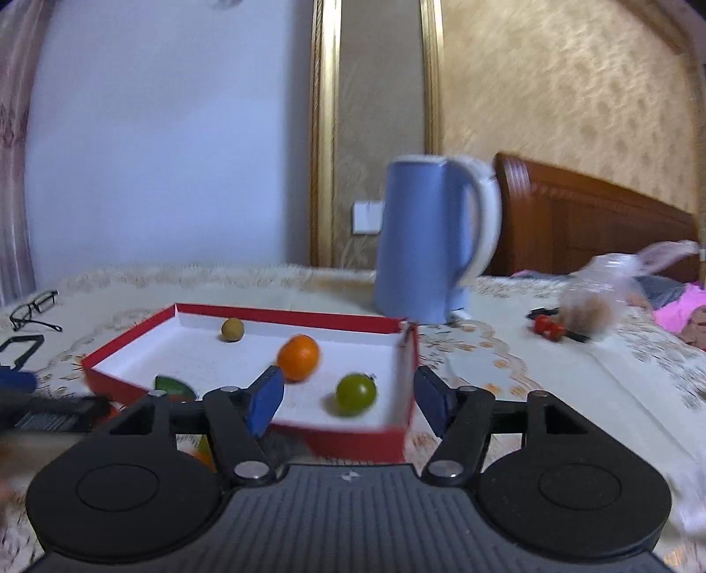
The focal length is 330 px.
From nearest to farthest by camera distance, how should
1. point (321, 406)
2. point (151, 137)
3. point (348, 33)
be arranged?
point (321, 406) → point (348, 33) → point (151, 137)

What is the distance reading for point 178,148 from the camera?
36.28 inches

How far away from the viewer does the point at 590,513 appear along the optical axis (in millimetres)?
36

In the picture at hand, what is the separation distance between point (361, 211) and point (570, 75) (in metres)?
1.16

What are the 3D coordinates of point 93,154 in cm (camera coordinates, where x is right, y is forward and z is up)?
(-94.5, 86.0, 52.1)

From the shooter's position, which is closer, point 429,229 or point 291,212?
point 429,229

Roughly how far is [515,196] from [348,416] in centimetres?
99.3

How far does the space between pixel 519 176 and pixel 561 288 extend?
52.8cm

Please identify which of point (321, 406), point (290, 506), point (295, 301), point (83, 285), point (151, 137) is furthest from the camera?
point (151, 137)

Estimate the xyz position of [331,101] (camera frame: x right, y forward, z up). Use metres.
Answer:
(-0.055, 0.846, 0.567)

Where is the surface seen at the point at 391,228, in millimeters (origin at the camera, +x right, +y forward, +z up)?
(58, 456, 94)

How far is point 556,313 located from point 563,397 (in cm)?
26.6

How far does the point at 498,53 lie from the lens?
2.952 ft

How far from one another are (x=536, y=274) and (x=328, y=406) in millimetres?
960

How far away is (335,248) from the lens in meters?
0.99

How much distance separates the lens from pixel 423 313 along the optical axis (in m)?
0.45

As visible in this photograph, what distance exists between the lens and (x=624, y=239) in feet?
3.57

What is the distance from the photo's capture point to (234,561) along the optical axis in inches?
1.32

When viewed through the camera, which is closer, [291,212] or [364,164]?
[364,164]

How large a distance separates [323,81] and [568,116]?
1.01 meters

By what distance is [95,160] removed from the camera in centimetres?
87.0

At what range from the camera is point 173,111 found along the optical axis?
2.882 feet

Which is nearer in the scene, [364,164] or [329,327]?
[329,327]
